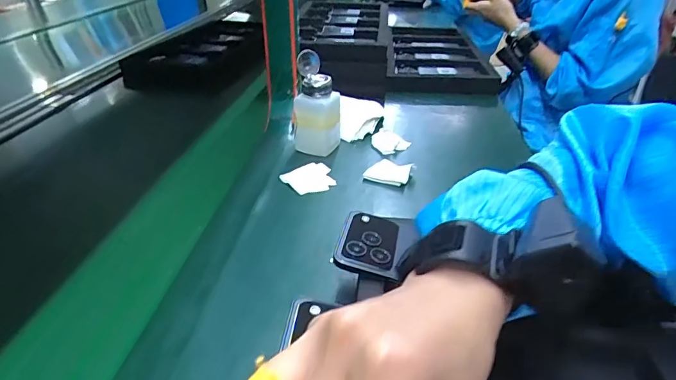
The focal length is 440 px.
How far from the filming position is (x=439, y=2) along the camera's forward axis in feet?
4.942

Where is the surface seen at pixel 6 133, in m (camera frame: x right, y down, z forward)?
(-0.534, -0.092, 0.717)

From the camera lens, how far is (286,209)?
0.497 m

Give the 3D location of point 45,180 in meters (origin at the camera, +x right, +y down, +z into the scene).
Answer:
(-1.224, -0.039, 1.857)

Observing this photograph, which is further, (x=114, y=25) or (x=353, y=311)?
(x=114, y=25)

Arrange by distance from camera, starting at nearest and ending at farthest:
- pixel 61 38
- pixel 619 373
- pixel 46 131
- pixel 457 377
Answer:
pixel 457 377 < pixel 619 373 < pixel 46 131 < pixel 61 38

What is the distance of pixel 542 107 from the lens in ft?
3.364

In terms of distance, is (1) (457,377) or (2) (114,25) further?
(2) (114,25)

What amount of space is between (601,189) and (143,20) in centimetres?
235.3

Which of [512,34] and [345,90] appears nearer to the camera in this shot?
[345,90]

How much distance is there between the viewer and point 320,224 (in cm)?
48.4

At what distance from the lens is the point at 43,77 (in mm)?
2317

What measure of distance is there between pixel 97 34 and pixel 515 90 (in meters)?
2.389

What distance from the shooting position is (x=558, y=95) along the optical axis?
910 mm

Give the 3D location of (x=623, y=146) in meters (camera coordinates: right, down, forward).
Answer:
(0.184, -0.028, 0.287)

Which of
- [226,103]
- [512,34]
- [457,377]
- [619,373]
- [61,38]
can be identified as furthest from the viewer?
[61,38]

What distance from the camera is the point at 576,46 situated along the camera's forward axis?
2.861 ft

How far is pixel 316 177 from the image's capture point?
0.558 metres

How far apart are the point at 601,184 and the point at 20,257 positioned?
2.185 m

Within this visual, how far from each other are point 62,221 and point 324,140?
1.819 meters

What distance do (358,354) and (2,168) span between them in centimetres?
207.2

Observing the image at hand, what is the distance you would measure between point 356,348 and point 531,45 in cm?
93.0

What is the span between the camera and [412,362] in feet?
0.523
